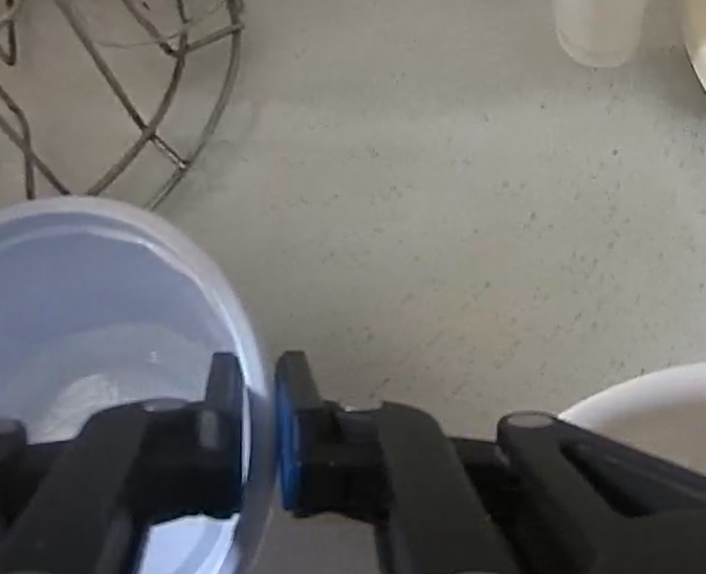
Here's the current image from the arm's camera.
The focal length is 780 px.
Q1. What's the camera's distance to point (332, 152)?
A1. 8.9 inches from the camera.

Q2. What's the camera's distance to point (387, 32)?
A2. 9.5 inches from the camera.

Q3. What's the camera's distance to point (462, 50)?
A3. 9.2 inches from the camera.

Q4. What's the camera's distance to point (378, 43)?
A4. 9.5 inches from the camera.

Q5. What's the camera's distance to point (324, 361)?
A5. 7.9 inches from the camera.

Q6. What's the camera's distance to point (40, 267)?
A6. 6.7 inches from the camera.

